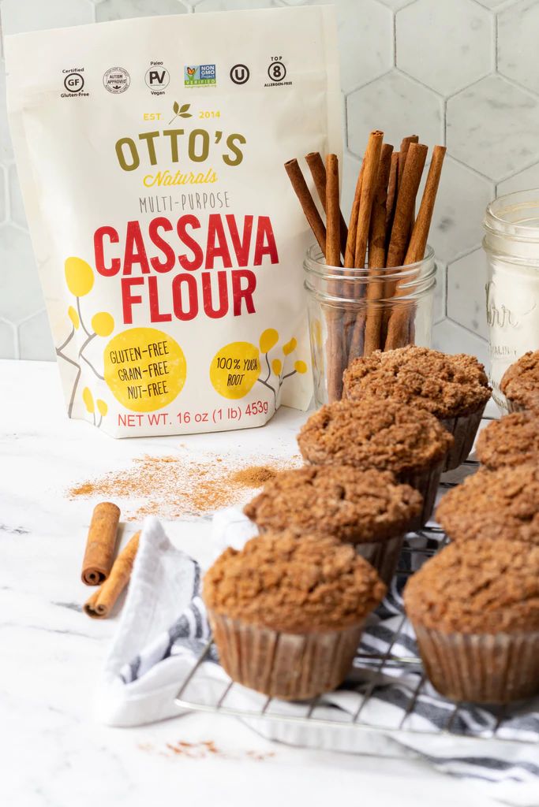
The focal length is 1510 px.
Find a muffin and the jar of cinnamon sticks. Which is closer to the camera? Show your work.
Muffin: at (290, 612), depth ≈ 63.8 cm
Jar of cinnamon sticks: at (369, 256), depth ≈ 87.8 cm
Comparison: 63.8 < 87.8
Closer to the camera: muffin
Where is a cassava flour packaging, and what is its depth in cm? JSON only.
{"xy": [174, 210], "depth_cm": 88.9}
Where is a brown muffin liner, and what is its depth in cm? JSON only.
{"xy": [284, 657], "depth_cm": 64.6}
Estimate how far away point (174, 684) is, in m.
0.68
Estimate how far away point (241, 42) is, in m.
0.86
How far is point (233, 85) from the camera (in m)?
0.87
